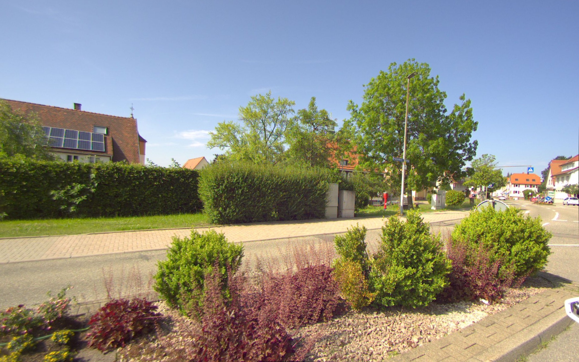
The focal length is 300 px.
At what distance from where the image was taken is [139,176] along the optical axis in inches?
511

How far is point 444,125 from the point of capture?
996 inches

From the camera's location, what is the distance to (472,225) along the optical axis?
452 cm

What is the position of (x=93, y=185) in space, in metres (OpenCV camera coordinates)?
(-7.97, 0.11, 11.97)

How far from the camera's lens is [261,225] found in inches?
406

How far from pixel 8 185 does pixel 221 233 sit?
27.4 feet

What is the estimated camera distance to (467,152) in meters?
23.7

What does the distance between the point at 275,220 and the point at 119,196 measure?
684cm

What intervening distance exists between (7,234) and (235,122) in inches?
1470

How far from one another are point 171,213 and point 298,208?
5.51 meters

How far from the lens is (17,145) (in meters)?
13.5

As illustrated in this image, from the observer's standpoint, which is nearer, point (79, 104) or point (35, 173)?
point (35, 173)

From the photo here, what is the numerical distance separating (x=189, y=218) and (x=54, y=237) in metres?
4.08

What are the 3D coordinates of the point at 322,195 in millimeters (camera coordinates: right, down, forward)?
(1302, 505, 12736)

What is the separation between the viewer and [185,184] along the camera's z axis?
14.0 m

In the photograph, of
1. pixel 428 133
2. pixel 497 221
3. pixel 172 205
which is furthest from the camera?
pixel 428 133

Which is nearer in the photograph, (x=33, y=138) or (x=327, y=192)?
(x=327, y=192)

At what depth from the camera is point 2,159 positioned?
1066 cm

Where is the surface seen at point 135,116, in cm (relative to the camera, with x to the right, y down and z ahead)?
(-1729, -705, 3286)

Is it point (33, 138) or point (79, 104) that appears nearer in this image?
point (33, 138)

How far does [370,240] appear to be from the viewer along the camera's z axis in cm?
845

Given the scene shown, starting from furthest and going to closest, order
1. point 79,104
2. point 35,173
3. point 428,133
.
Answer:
point 79,104
point 428,133
point 35,173

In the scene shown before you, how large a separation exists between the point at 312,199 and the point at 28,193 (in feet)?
35.5
